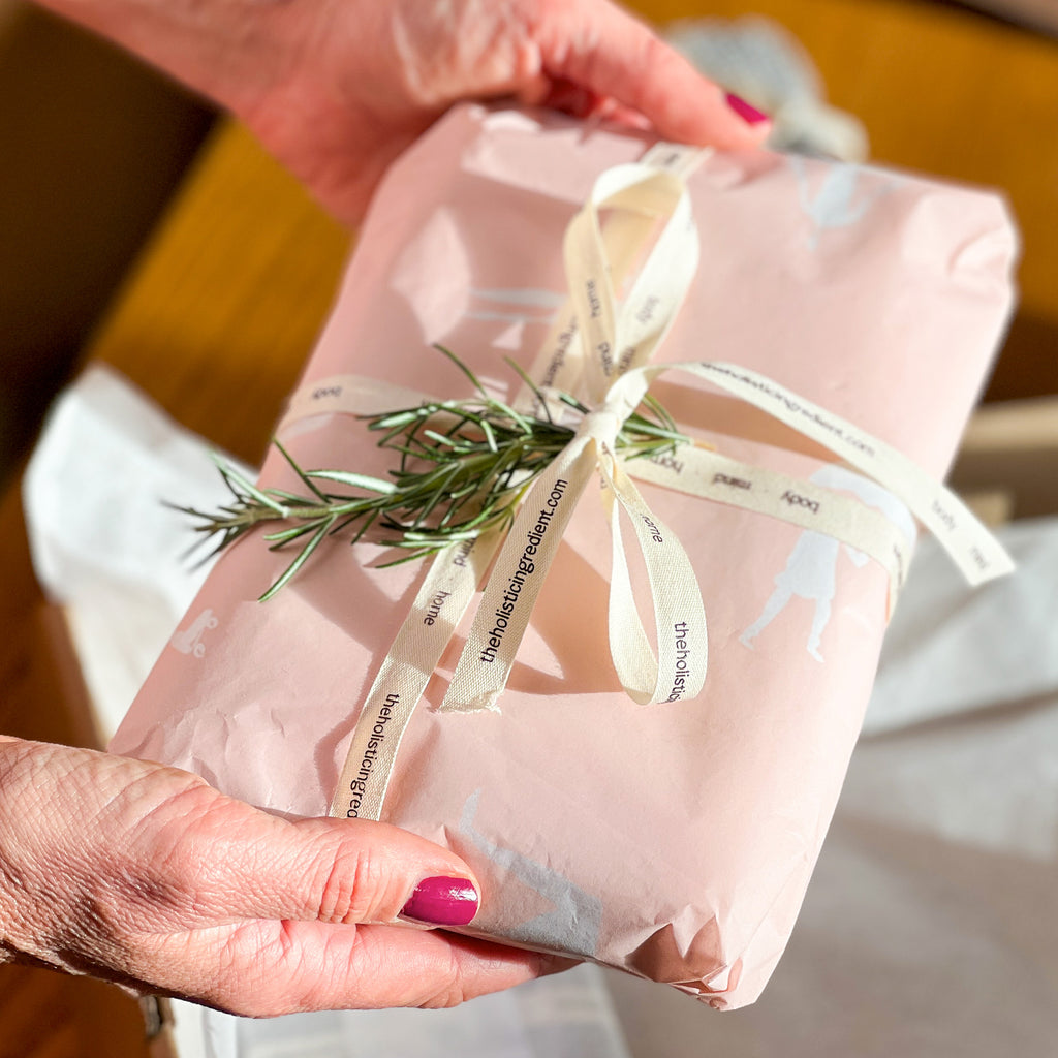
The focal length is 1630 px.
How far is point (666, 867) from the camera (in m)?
0.33
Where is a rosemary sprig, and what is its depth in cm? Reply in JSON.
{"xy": [427, 477], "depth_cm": 35.5}
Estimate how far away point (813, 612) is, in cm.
34.9
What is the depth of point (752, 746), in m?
0.34
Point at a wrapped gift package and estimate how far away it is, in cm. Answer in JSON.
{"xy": [775, 588], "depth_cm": 35.1}
